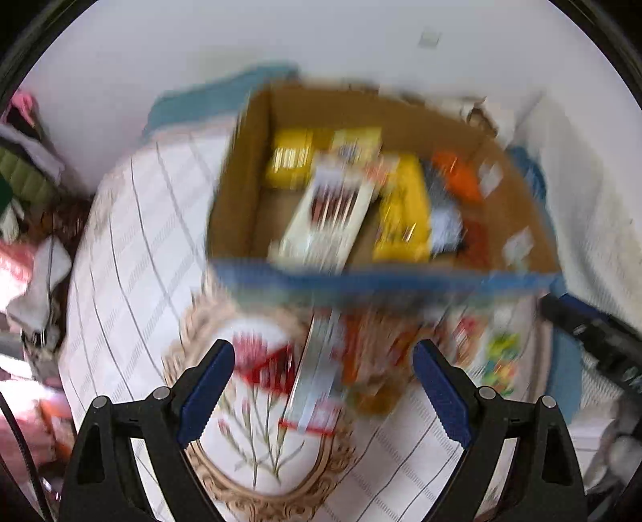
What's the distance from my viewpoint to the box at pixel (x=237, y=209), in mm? 199
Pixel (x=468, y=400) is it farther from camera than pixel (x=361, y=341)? No
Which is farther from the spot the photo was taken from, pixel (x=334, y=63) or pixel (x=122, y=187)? pixel (x=334, y=63)
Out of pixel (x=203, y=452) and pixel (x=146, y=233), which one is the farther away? pixel (x=146, y=233)
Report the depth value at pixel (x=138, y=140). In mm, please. 934
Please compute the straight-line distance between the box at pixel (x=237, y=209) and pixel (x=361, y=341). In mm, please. 174
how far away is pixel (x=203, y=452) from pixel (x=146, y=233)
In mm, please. 270
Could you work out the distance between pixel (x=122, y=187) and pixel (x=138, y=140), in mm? 1116
